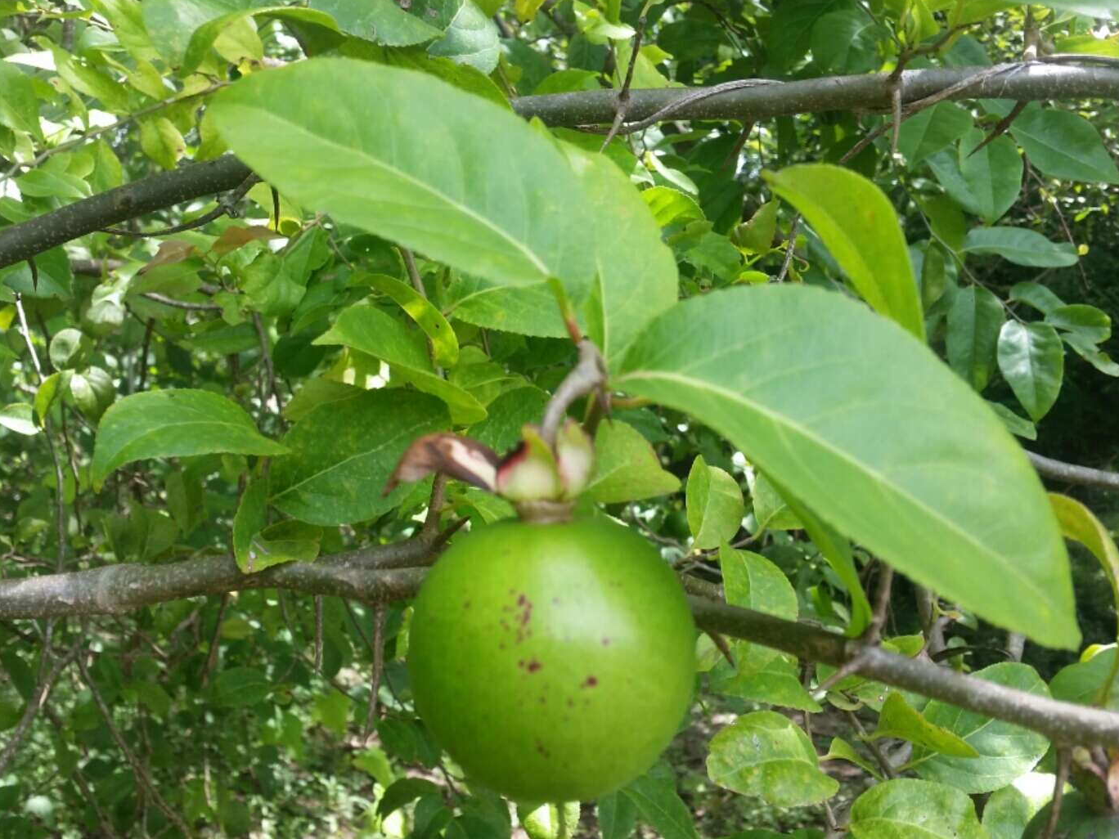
Query: How far is the green round fruit seen at (553, 656) to the calyx at fruit top seen at (510, 472)? In centimeters, please.
Result: 2.9
Query: How far is the spot at (804, 390) to the spot at (474, 615)? In centimeters, please.
Result: 6.2
Query: How far is the spot at (444, 688) to the spot at (463, 606)? In centimeters, please.
Result: 1.4
Query: Is the green round fruit seen at (553, 656) at less than 9 centimetres from the camera? Reply YES or NO.
Result: NO
Query: Can you tell if the calyx at fruit top seen at (510, 472) is more than 10 centimetres away from the camera? Reply YES or NO.
Result: YES
Query: I'd like the distance from the camera to the spot at (444, 688). In centimeters, please.
Result: 23.1
Query: Depth estimate for the spot at (804, 390), please. In centimeters, please.
Result: 20.7
